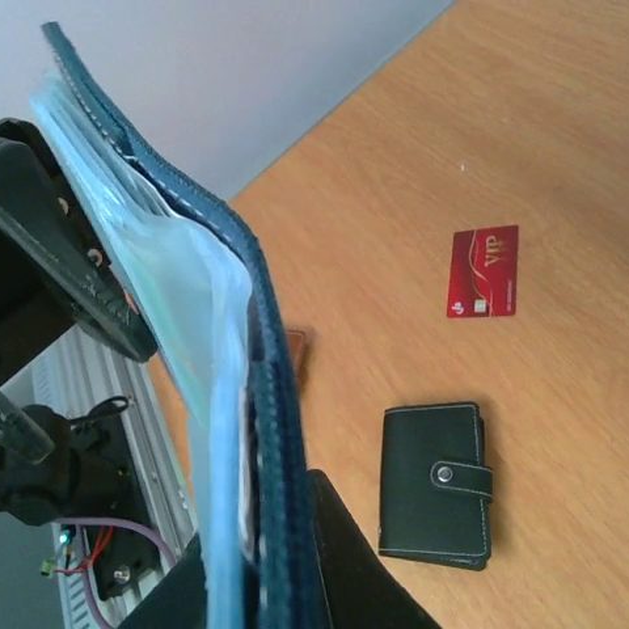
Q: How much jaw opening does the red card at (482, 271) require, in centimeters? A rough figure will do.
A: It's about 5 cm across.
